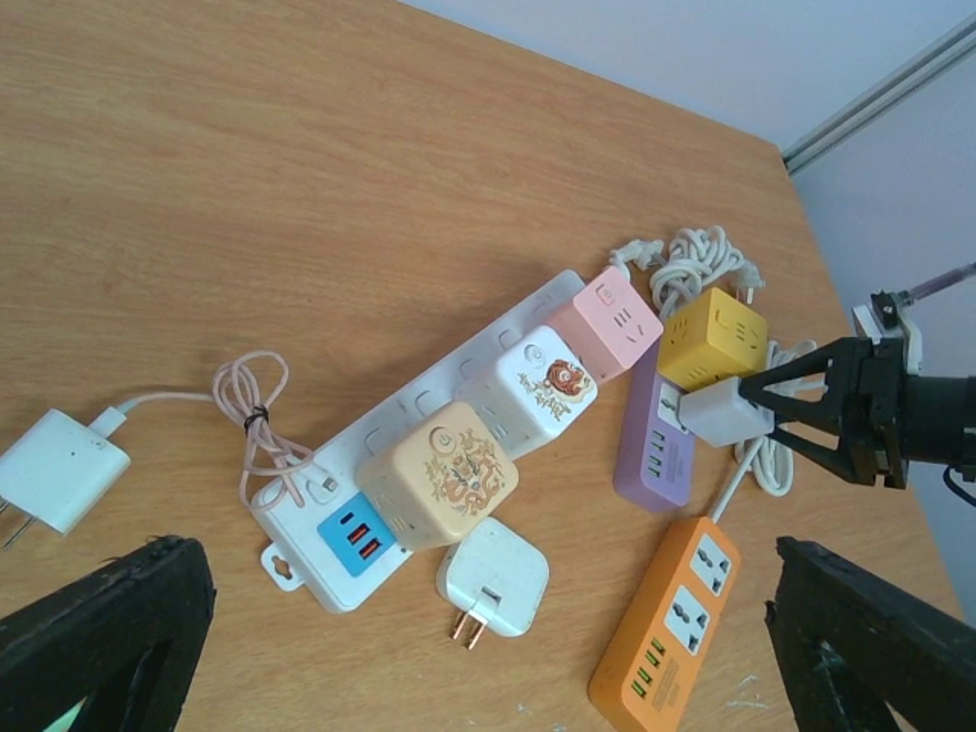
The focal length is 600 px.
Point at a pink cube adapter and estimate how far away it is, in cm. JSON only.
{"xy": [615, 317], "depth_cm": 39.6}
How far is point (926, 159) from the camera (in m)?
0.73
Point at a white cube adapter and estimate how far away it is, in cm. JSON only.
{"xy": [542, 385], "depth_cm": 34.3}
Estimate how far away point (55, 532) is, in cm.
27.8
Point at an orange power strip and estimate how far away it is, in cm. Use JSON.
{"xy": [667, 610], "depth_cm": 39.9}
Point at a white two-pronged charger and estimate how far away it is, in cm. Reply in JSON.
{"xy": [493, 580], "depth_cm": 36.1}
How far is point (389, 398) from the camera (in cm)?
36.0
